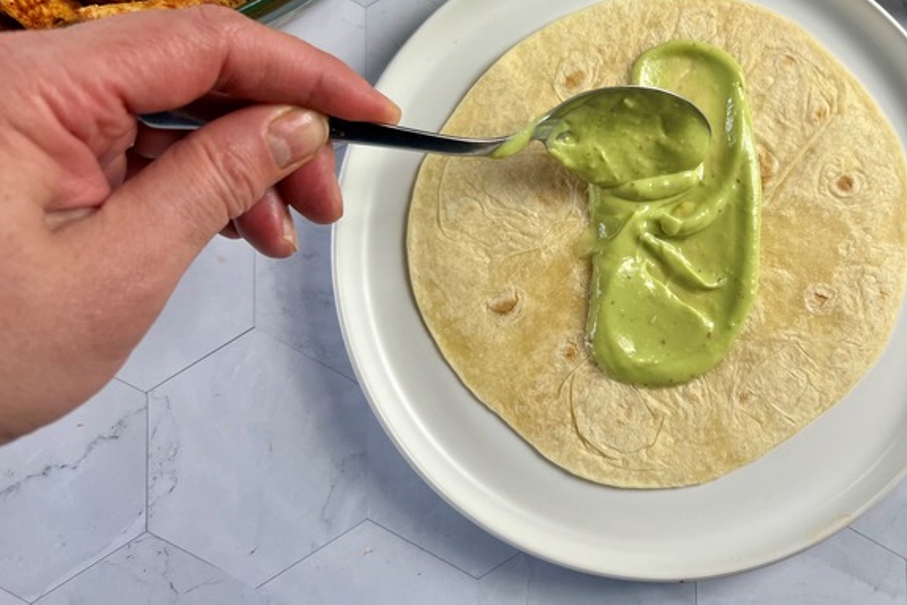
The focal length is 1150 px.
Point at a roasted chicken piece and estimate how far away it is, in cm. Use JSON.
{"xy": [160, 3], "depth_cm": 41.4}
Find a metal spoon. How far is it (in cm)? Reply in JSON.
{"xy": [470, 142], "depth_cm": 42.2}
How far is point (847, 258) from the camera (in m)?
0.449
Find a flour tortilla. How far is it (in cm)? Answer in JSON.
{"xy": [541, 258], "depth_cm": 45.4}
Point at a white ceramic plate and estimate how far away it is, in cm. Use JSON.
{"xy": [789, 471], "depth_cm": 45.3}
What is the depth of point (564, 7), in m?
0.467
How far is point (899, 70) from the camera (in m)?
0.461
